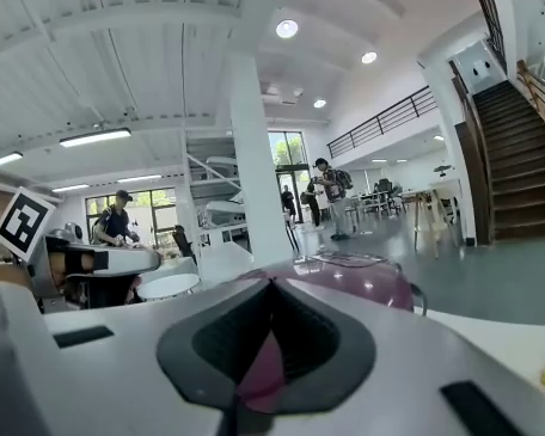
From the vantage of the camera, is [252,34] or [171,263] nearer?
[252,34]

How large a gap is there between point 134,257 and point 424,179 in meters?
8.293

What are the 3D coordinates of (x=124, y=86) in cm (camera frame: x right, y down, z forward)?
(-189.8, -157.9, 152.9)

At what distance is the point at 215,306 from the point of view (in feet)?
0.281

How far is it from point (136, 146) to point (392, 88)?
7812 millimetres

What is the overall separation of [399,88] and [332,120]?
10.890 feet

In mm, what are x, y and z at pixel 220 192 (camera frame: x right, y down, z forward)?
(-637, -298, 2148)

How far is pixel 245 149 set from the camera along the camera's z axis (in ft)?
4.546

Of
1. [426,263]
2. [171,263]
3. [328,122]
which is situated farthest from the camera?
[328,122]

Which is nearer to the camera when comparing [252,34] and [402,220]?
[252,34]

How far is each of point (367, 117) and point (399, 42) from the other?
3.041 meters

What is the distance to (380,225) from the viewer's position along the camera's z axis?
3.866m

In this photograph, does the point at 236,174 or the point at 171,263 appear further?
the point at 171,263

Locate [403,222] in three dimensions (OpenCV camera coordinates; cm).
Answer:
(282.7, 18.0, 343.3)

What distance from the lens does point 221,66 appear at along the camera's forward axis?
169.5 centimetres

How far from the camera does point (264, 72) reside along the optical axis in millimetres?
5010

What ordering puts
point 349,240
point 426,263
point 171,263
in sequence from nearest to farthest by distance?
1. point 426,263
2. point 171,263
3. point 349,240

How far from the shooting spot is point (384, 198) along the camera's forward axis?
479.0 cm

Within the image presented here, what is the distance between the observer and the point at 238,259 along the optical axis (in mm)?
2103

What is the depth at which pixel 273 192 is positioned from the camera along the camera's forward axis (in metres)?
1.428

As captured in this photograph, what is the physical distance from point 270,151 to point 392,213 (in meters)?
4.797

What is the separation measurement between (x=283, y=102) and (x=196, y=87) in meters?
4.842

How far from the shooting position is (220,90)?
206.0 cm
